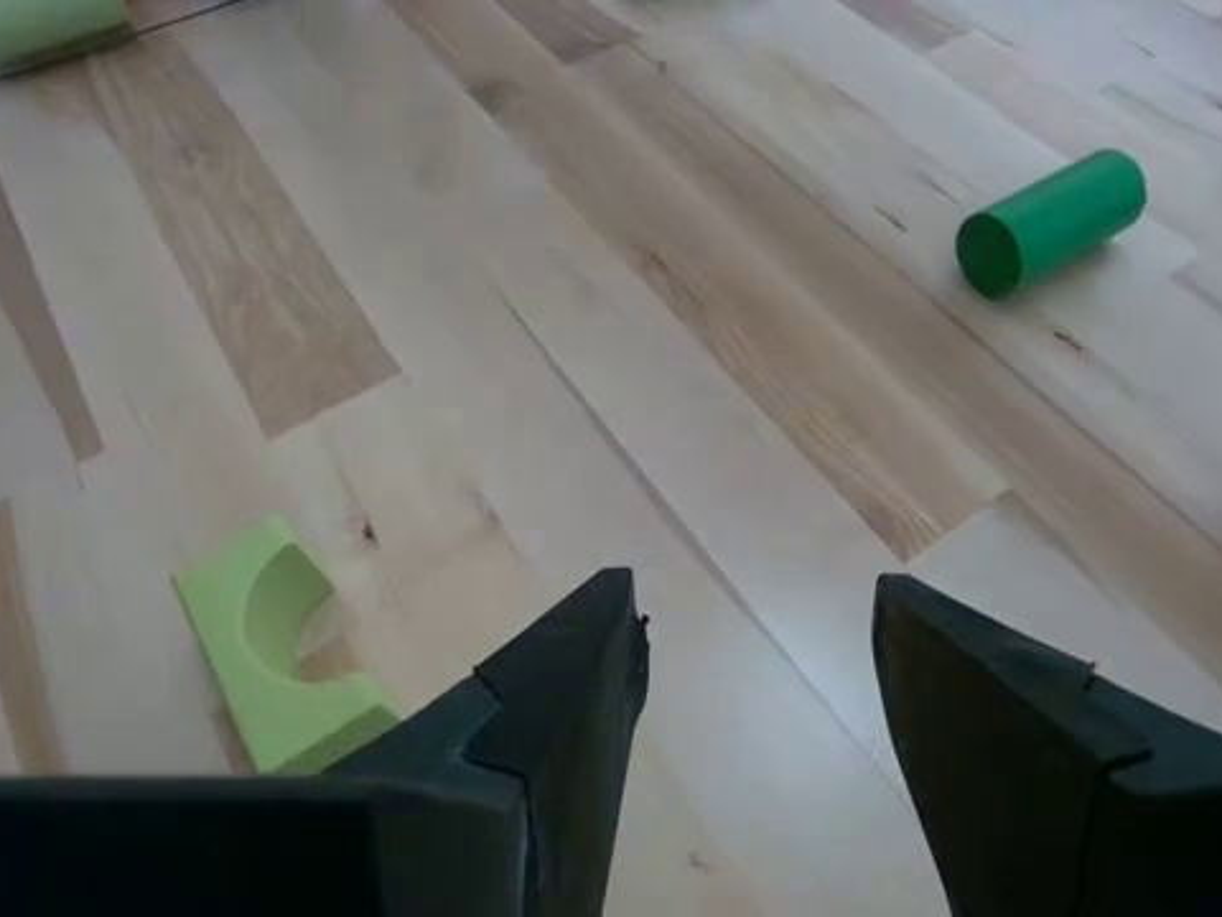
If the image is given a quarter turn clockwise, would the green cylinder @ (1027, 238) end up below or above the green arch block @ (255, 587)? below
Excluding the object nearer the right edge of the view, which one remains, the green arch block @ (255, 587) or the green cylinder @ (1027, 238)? the green arch block
